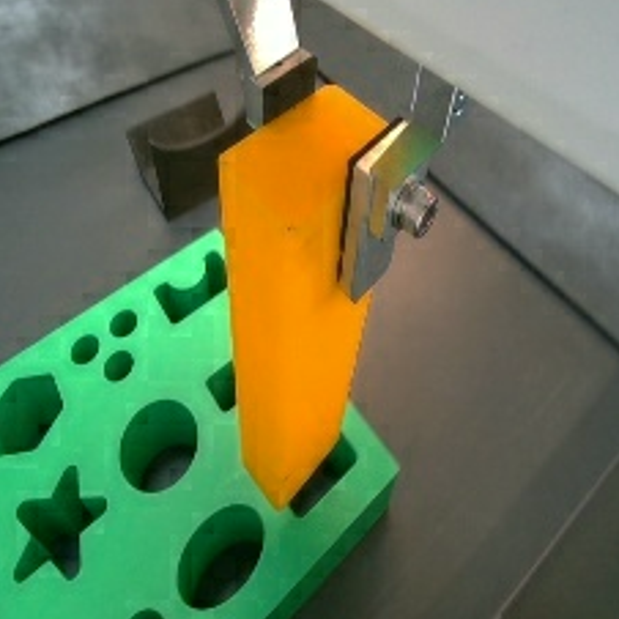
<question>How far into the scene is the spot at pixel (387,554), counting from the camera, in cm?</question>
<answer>30.0 cm</answer>
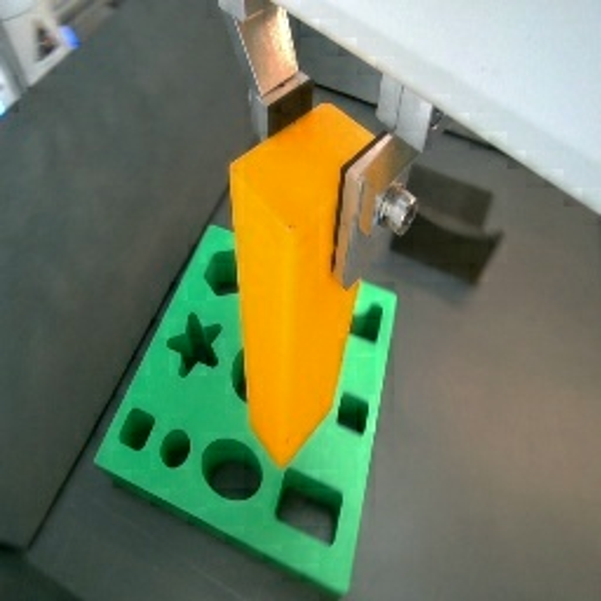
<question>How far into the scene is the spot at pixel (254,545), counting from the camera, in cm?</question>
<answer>29.4 cm</answer>
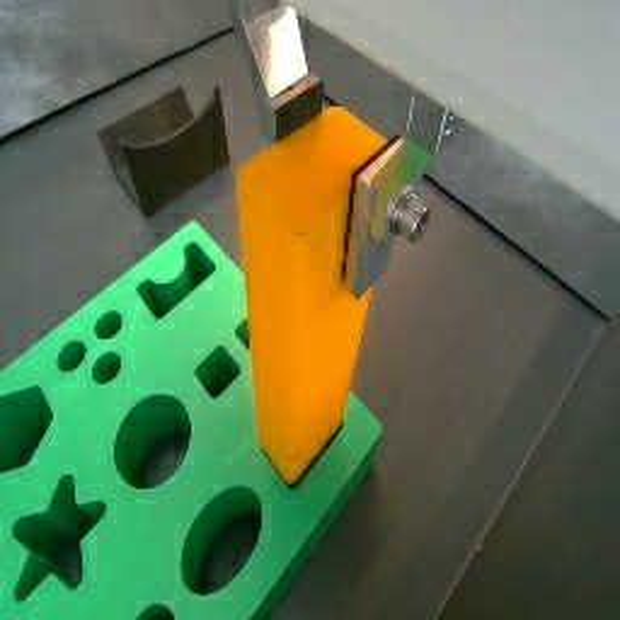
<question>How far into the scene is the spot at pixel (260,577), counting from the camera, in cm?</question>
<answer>22.2 cm</answer>
